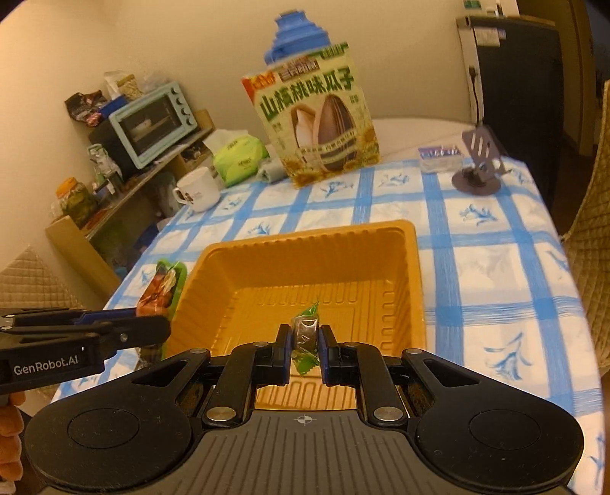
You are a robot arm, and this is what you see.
(1) Which object has the greater depth, the sausage pack at (162, 285) or the small green-wrapped candy at (305, 331)?
Solution: the sausage pack
(2) Would you say the point at (283, 176) lies more than 20 inches from where the camera is? Return a boolean.
Solution: true
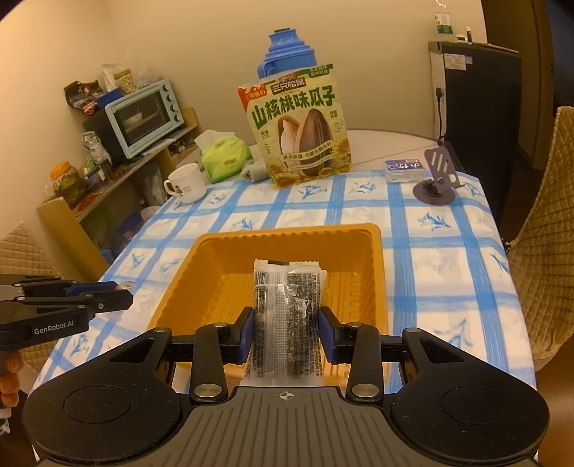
(3) Which object has the greater depth, the tray at (379, 273) or the point at (440, 239)?
Solution: the point at (440, 239)
(4) Would you say the point at (240, 304) lies more than 7.1 inches from where the camera is? Return a boolean.
Solution: true
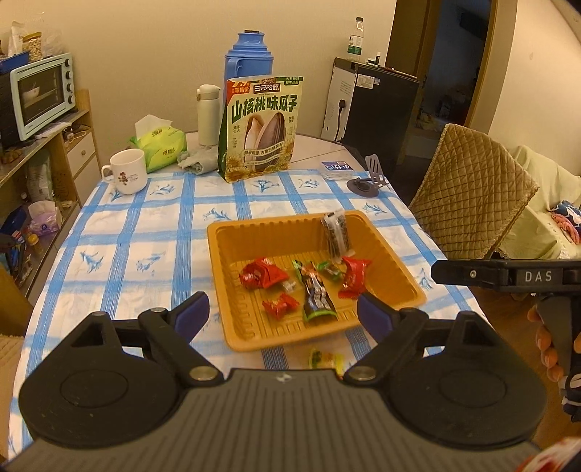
(5) Which object has the greater depth, the phone stand at (364, 187) or the blue thermos at (248, 69)?
Solution: the phone stand
(6) Would you say the big sunflower seed bag at (259, 127) lies more than 10 inches from where the camera is? Return a boolean.
Solution: true
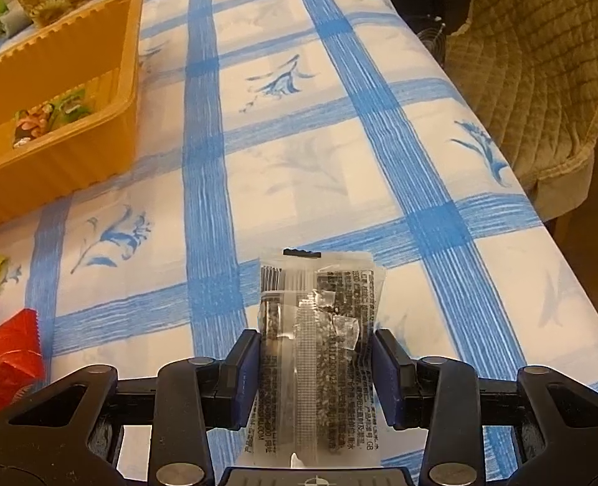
(7) Which object has the greater depth, the point at (471, 182) or the point at (583, 367)?
Solution: the point at (471, 182)
(8) Would you say the point at (383, 35) lies more than 30 inches from where the camera is? Return a boolean.
Solution: false
